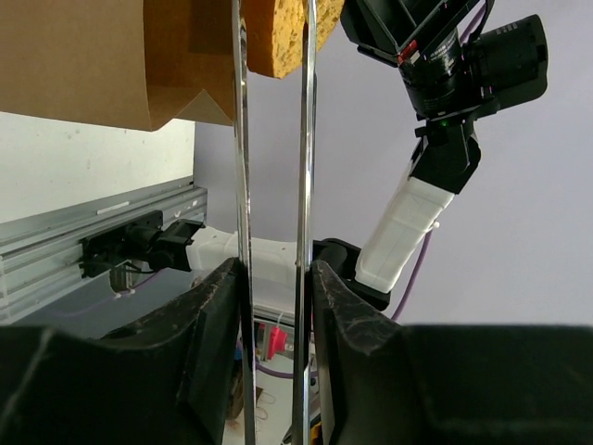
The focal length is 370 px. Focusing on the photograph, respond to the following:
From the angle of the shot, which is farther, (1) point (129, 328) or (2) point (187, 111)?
(2) point (187, 111)

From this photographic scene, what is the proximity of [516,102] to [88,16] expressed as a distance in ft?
1.181

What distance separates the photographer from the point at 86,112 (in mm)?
198

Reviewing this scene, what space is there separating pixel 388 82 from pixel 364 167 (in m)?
0.179

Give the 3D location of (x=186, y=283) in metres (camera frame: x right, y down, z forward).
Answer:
(-0.261, 0.145, 0.924)

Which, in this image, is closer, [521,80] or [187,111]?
[187,111]

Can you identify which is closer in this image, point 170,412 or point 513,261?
point 170,412

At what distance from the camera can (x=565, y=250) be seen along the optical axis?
747 mm

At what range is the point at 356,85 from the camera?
76.0 centimetres

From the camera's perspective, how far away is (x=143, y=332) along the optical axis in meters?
0.075

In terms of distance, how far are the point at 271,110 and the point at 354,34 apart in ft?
1.760

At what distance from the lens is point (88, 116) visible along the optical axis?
0.198m

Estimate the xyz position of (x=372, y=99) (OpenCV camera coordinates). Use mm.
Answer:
(175, -265, 760)

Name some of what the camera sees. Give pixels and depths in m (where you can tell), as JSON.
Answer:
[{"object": "bag", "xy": [83, 57], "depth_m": 0.191}, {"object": "slice", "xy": [283, 37]}]

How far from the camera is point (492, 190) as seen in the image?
2.458ft

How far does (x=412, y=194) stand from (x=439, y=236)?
42.9cm

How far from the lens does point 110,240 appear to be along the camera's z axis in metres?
0.611

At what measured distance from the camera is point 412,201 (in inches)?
16.91
